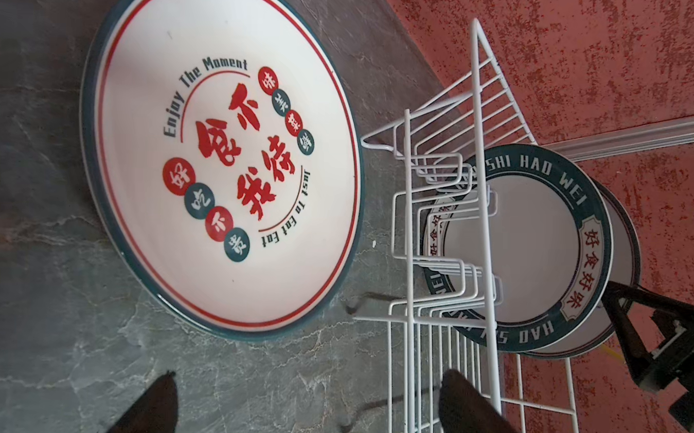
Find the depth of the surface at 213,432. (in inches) approx. 7.2 inches
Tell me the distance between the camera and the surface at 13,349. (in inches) approx. 4.6 inches
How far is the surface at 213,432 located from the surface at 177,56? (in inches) approx. 7.4 inches
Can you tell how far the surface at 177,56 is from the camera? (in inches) approx. 6.8 inches
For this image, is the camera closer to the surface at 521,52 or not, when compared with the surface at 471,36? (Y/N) N
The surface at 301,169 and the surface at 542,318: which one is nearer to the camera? the surface at 301,169
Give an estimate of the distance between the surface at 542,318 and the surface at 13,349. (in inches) approx. 13.6 inches
